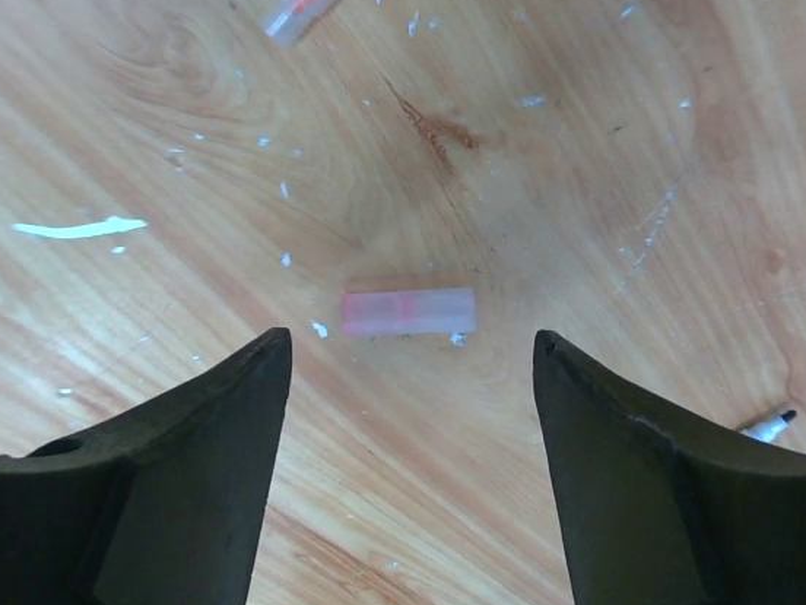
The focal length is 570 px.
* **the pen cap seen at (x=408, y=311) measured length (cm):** 4.1
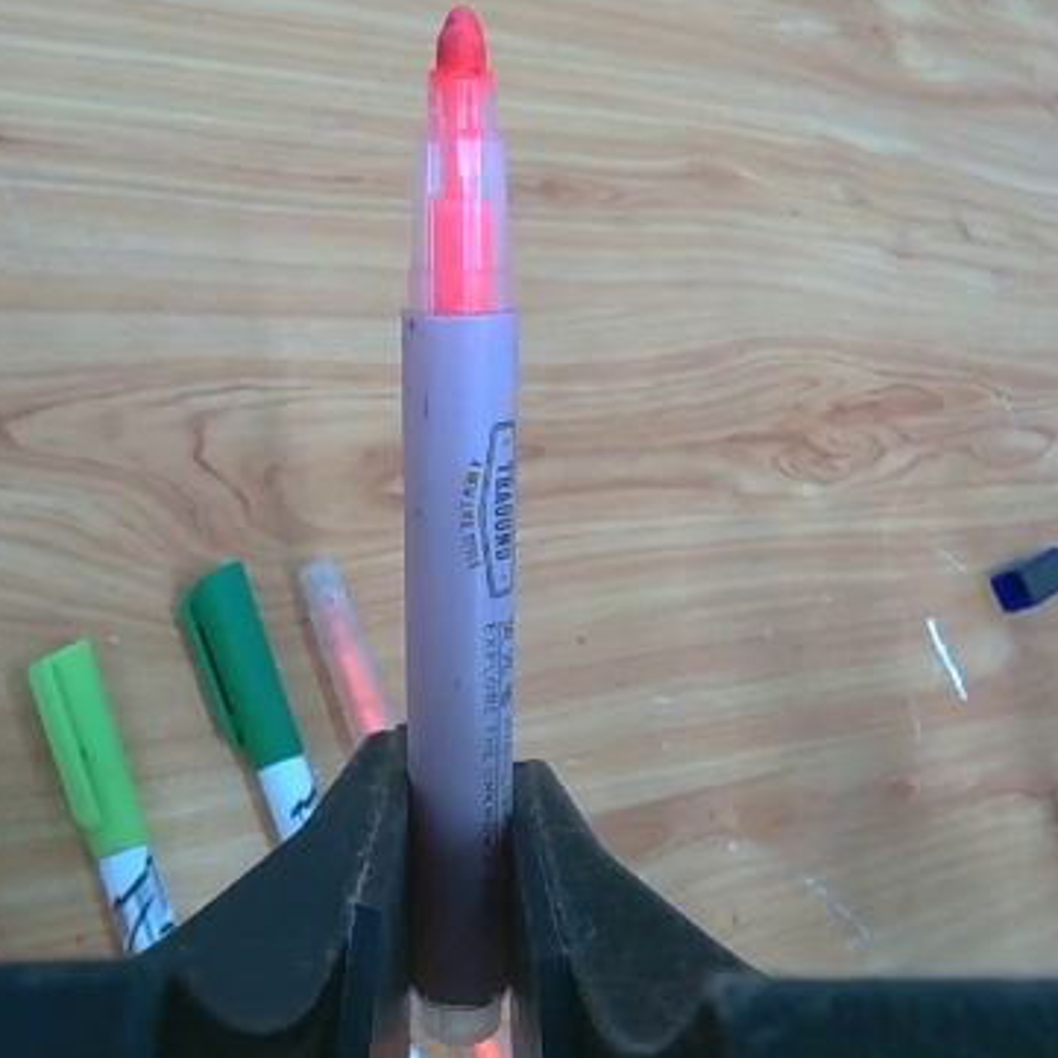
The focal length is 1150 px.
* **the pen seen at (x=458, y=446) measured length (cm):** 10.2
